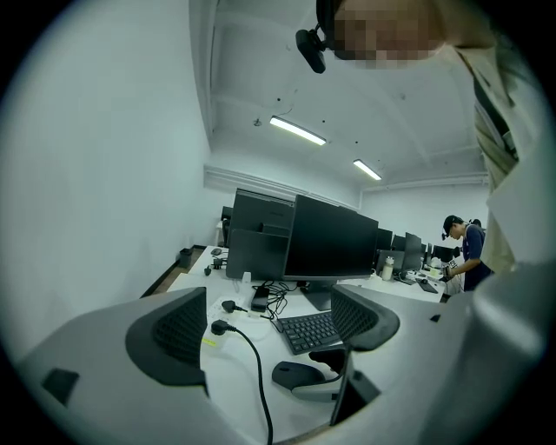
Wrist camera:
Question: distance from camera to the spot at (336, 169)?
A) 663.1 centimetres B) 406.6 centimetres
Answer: B

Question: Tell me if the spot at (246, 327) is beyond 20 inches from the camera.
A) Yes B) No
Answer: B

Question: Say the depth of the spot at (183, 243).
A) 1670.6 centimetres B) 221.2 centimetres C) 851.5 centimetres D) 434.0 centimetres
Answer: B

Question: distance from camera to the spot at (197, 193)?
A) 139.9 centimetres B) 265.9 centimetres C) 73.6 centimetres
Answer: B

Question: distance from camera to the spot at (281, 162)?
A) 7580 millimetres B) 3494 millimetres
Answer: B

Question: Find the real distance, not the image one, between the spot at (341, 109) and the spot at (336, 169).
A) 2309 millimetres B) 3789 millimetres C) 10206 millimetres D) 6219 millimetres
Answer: A

